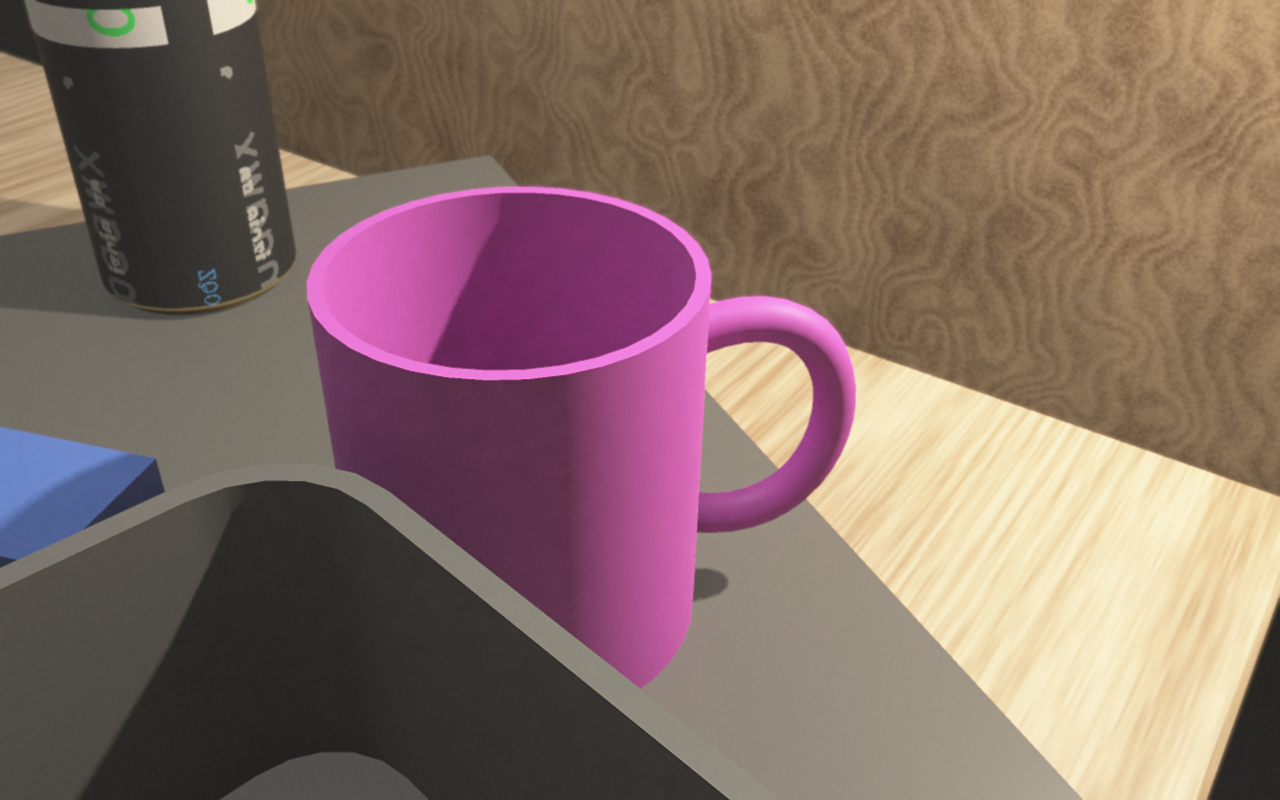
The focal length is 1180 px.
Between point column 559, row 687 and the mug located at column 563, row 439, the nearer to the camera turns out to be point column 559, row 687.
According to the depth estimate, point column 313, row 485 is 20.6 cm from the camera.
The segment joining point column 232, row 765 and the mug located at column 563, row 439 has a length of 9.6 cm.
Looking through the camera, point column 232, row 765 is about 23.6 cm away.
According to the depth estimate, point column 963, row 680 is 27.1 cm from the camera.
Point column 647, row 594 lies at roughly 25.2 cm from the camera.
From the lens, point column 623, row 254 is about 27.1 cm away.
